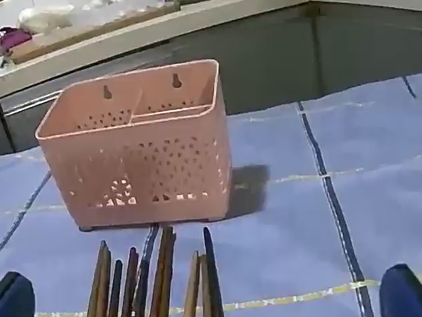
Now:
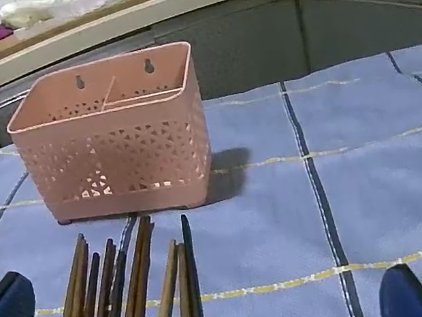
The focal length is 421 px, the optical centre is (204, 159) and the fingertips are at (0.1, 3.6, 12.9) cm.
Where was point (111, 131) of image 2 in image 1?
[139, 143]
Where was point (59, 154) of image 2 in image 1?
[85, 162]
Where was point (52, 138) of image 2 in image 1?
[79, 147]
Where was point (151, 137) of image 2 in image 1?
[178, 151]
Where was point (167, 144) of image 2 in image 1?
[193, 158]
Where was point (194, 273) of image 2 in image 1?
[216, 283]
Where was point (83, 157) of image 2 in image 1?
[109, 166]
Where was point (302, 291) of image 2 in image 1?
[320, 304]
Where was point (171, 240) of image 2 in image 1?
[194, 251]
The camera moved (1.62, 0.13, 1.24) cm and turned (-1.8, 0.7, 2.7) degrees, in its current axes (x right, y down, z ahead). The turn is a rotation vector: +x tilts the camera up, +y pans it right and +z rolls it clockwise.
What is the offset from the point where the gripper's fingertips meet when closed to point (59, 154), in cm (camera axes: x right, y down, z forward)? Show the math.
In image 1: (85, 162)
Lens distortion: too large to triangulate
Estimated depth ~ 34.1 cm
Right of the camera ~ -12.3 cm
Down from the camera ~ -0.4 cm
Offset = (right, down, depth) - fingertips = (-12.3, -0.4, 34.1) - (0.1, 3.6, 12.9) = (-12.4, -4.0, 21.2) cm
Between the fingers? no
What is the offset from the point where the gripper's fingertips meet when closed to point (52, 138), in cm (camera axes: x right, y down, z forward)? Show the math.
In image 1: (79, 147)
Lens distortion: too large to triangulate
Estimated depth ~ 33.2 cm
Right of the camera ~ -12.6 cm
Down from the camera ~ -1.7 cm
Offset = (right, down, depth) - fingertips = (-12.6, -1.7, 33.2) - (0.1, 3.6, 12.9) = (-12.7, -5.3, 20.3) cm
Between the fingers? no
